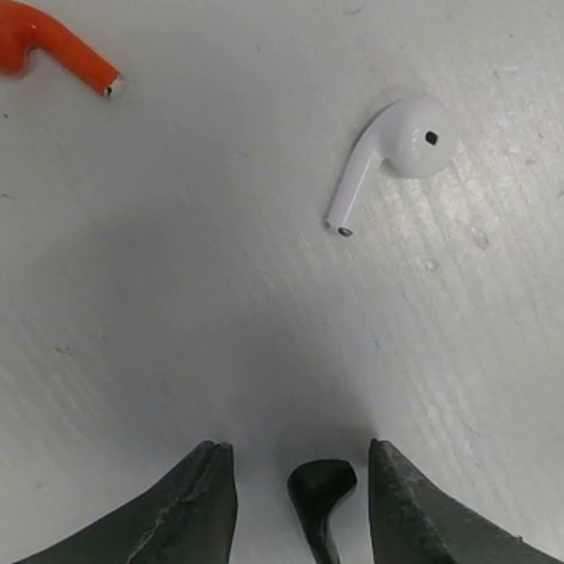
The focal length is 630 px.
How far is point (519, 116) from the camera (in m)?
0.131
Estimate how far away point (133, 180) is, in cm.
13.4
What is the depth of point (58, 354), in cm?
14.5
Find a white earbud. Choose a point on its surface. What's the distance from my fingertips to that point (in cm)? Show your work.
Where the fingertips would meet: pixel (299, 452), depth ~ 14.9 cm
White earbud: pixel (410, 136), depth ~ 12.7 cm
Forward = object depth - fingertip depth = 12.7 - 14.9 = -2.2 cm
Right of the fingertips ~ 2.3 cm
Down from the fingertips ~ -6.7 cm
Total distance = sqrt(forward**2 + right**2 + down**2) = sqrt((-2.2)**2 + 2.3**2 + (-6.7)**2) = 7.4 cm
